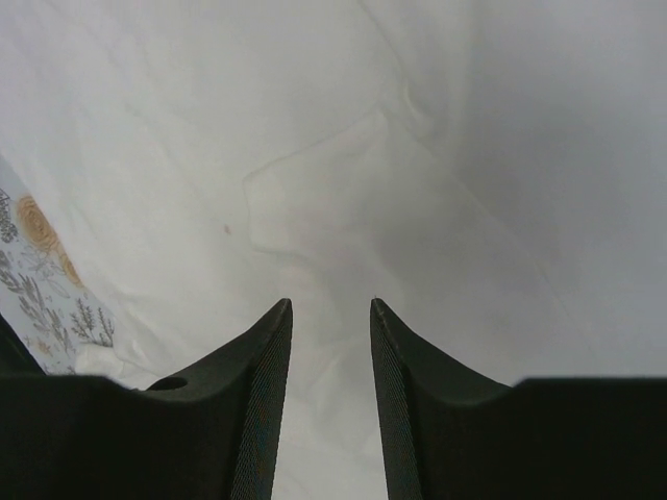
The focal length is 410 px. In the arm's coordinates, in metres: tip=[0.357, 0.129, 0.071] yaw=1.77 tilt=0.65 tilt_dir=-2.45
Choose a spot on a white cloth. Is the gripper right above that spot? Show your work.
White cloth: at (445, 158)
Going straight down, the gripper lands at: (371, 260)
Offset right in the image ≈ 0.031 m
Offset up in the image ≈ 0.050 m
Image right, in the arm's axes = (cos(yaw), sin(yaw)) = (cos(1.77), sin(1.77)) = (-0.198, 0.980)
Image up, in the arm's axes = (-sin(yaw), cos(yaw)) = (-0.980, -0.198)
Move = offset right × image right + offset up × image up = 0.031 × (-0.198, 0.980) + 0.050 × (-0.980, -0.198) = (-0.055, 0.020) m
Target = tip + move = (0.357, 0.129) + (-0.055, 0.020) = (0.302, 0.149) m
Distance to move = √((-0.055)² + 0.020²) = 0.059 m
Lined up (within 0.02 m)? 0.059 ≥ 0.02, so no
